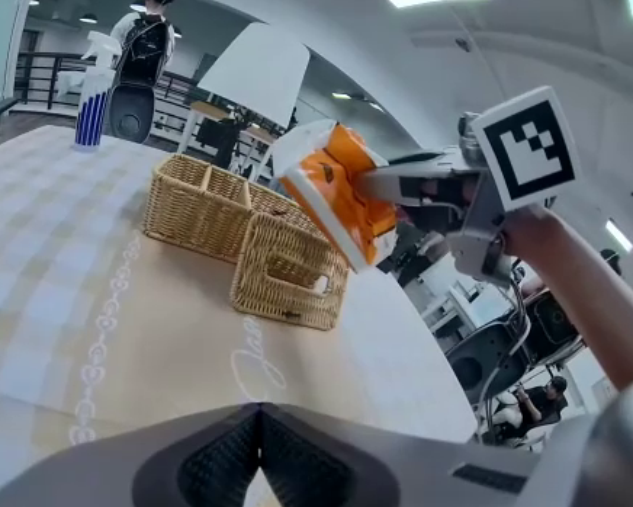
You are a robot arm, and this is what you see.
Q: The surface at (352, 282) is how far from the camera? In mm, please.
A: I'd say 542 millimeters.
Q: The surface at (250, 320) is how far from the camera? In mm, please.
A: I'd say 250 millimeters.
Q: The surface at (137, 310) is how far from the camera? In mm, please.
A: I'd say 162 millimeters.
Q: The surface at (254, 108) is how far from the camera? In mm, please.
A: I'd say 380 millimeters.
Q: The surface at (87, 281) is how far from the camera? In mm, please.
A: I'd say 144 millimeters.
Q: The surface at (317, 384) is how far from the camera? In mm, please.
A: I'd say 237 millimeters.
